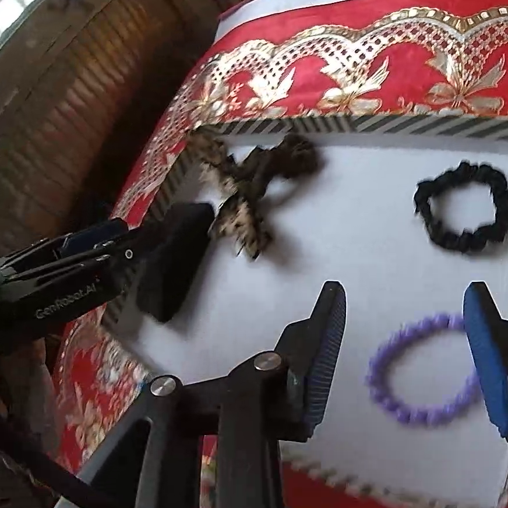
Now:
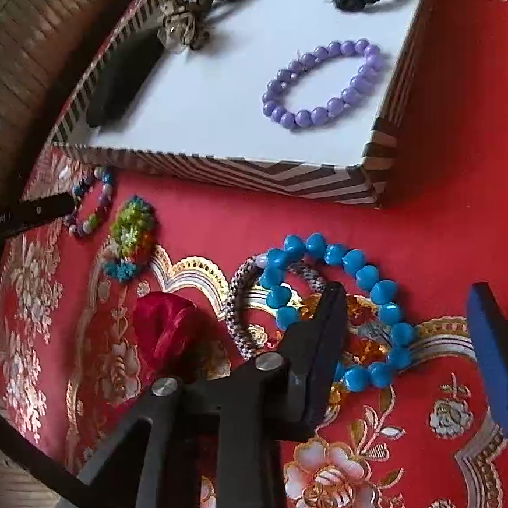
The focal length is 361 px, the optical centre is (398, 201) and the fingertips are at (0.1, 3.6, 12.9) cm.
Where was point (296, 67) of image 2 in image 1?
[399, 343]
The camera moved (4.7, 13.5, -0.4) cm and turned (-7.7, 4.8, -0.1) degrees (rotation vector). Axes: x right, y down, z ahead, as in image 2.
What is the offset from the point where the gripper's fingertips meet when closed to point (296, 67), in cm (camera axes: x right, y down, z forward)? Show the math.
Same point in image 1: (399, 343)
Lens distortion: too large to triangulate
Depth ≈ 20.4 cm
Right of the camera ≈ -6.2 cm
Down from the camera ≈ -8.2 cm
From the fingertips = (right, down, depth) − fingertips = (-6.2, -8.2, 20.4) − (0.1, 3.6, 12.9) = (-6.3, -11.8, 7.5) cm
Between the fingers? no
